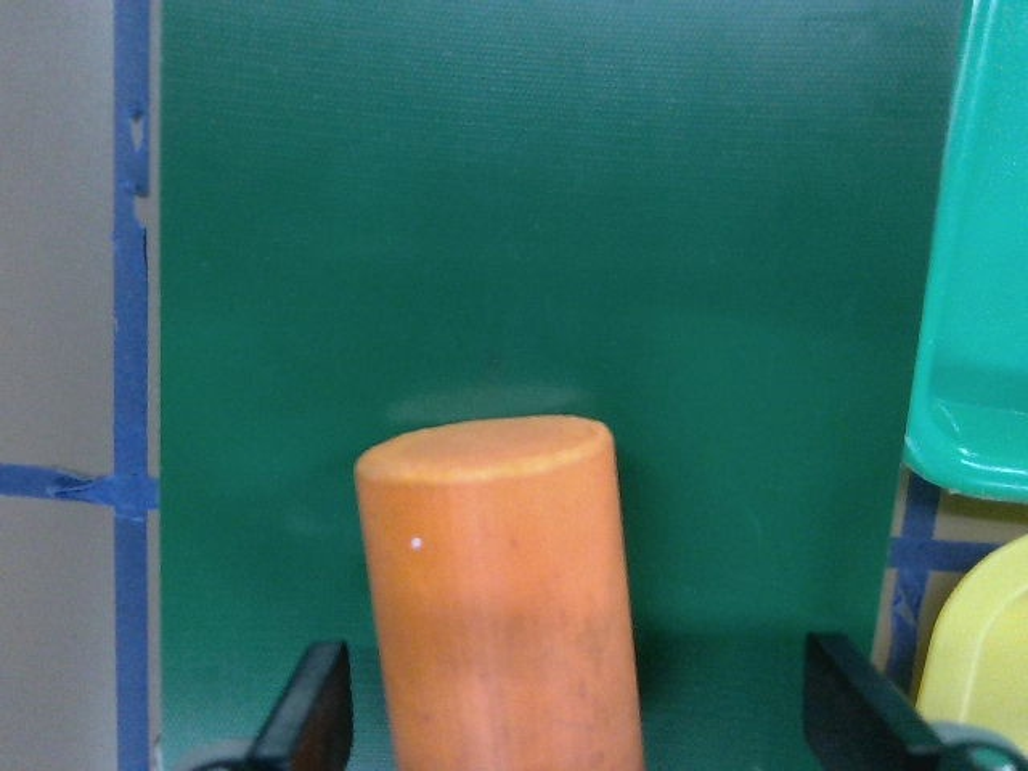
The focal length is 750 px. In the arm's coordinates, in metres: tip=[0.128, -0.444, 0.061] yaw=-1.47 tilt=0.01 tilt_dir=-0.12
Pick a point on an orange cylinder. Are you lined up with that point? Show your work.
Orange cylinder: at (490, 518)
Spot straight below the gripper: (572, 654)
Offset right in the picture ≈ -0.015 m
Offset up in the picture ≈ 0.041 m
Picture right, in the arm's axes = (cos(yaw), sin(yaw)) = (cos(-1.47), sin(-1.47)) = (0.101, -0.995)
Picture up, in the arm's axes = (-sin(yaw), cos(yaw)) = (0.995, 0.101)
Move = offset right × picture right + offset up × picture up = -0.015 × (0.101, -0.995) + 0.041 × (0.995, 0.101) = (0.039, 0.019) m
Goal = tip + move = (0.128, -0.444) + (0.039, 0.019) = (0.167, -0.425) m
Distance to move = √(0.039² + 0.019²) = 0.043 m
Lined up (within 0.02 m)? 0.043 ≥ 0.02, so no
